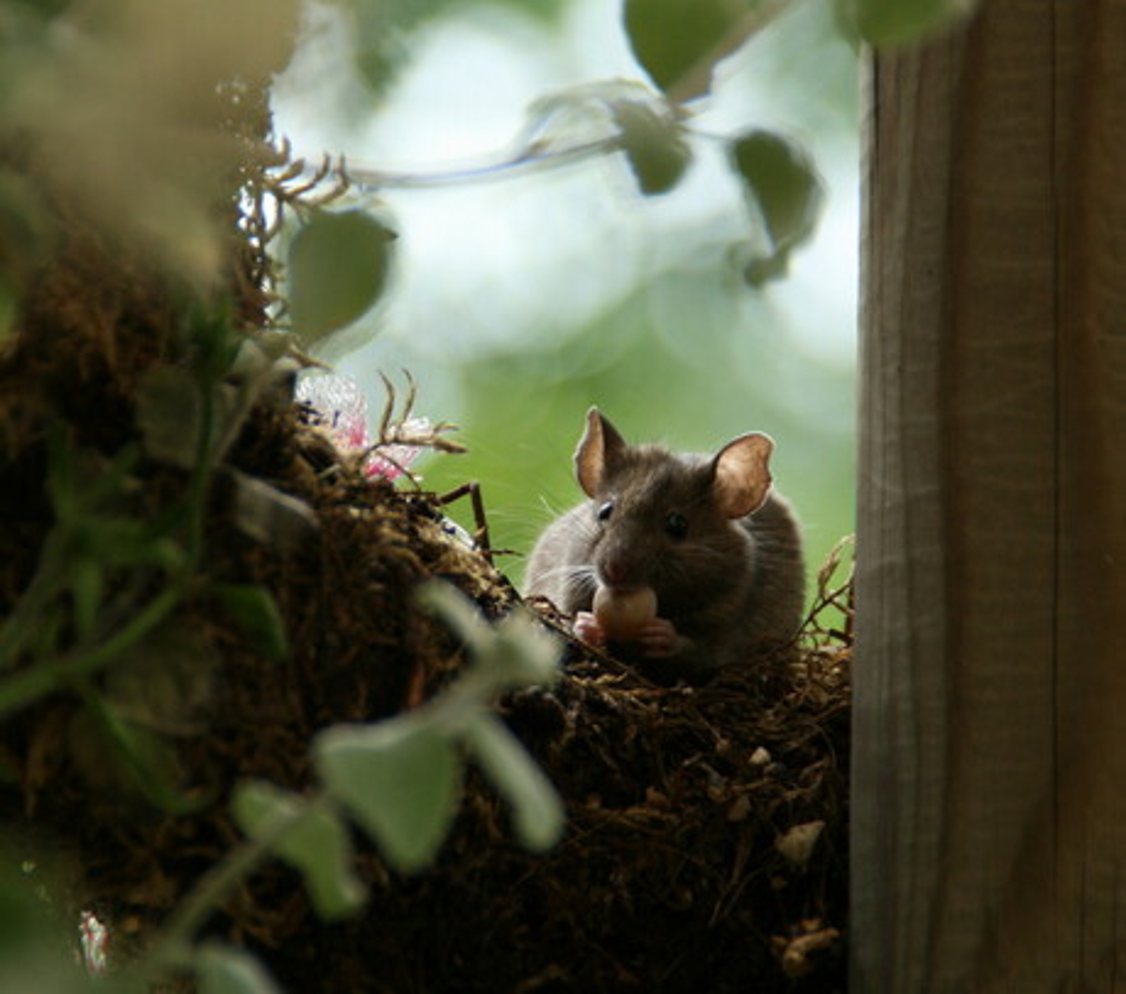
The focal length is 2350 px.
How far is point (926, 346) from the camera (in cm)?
80.1
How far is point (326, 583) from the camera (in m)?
0.752
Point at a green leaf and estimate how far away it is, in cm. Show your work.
Location: (777, 197)
Edge pixels: (769, 133), (784, 272)
Size in the image = √((784 - 769)² + (272 - 133)²) = 140 px
Real size ≈ 3.3 cm
Depth = focal length × real size / size in the image = 2350 × 3.3 / 140 = 55.4 cm
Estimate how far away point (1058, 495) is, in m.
0.786
